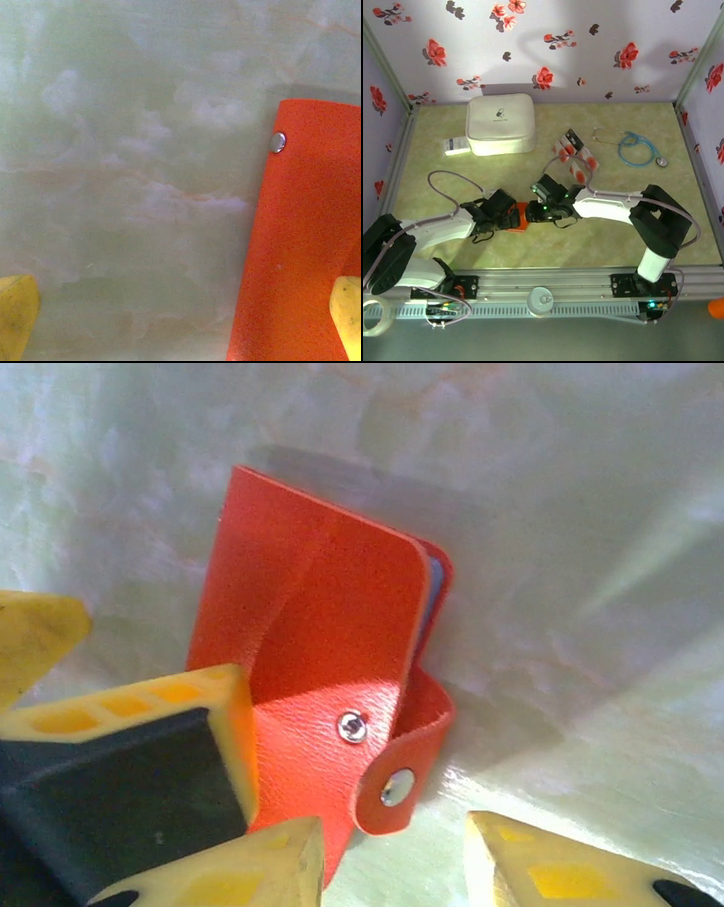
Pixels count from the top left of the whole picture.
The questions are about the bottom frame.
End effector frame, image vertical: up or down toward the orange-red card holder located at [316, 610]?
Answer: up
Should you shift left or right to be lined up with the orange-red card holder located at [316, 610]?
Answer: left
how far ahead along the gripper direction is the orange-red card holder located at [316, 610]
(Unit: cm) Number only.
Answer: 4.2
